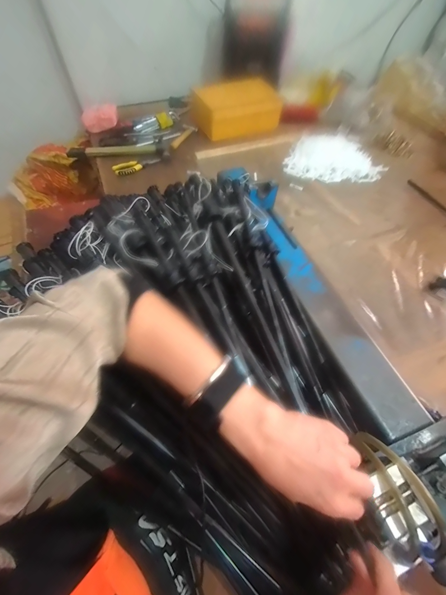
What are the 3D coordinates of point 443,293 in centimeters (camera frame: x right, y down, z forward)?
(49.2, -0.8, 57.4)

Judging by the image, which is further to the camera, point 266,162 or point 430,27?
point 430,27

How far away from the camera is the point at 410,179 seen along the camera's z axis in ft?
2.602

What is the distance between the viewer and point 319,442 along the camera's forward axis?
0.774ft

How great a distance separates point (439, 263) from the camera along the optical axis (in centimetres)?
62.0

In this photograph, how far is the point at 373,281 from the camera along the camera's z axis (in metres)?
0.608

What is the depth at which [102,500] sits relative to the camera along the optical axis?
1.172 ft

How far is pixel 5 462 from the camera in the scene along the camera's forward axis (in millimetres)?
150

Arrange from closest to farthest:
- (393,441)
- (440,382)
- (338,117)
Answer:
(393,441) < (440,382) < (338,117)

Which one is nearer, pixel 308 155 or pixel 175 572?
pixel 175 572

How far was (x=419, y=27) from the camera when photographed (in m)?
1.233

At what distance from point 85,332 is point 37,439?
0.248ft

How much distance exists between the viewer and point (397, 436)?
1.146ft

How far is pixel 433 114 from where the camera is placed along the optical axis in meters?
1.199

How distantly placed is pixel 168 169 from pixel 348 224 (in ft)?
1.892

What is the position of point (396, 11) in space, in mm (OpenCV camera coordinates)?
(800, -1316, 1184)

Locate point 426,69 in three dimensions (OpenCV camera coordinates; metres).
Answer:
(1.002, -1.123, 1.268)

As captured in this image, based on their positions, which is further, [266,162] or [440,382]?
[266,162]

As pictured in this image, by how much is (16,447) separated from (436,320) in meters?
0.700

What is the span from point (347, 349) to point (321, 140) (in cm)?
80.3

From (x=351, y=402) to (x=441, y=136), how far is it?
1.070m

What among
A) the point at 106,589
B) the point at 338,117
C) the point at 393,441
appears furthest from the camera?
the point at 338,117

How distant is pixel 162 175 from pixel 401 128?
2.916 ft
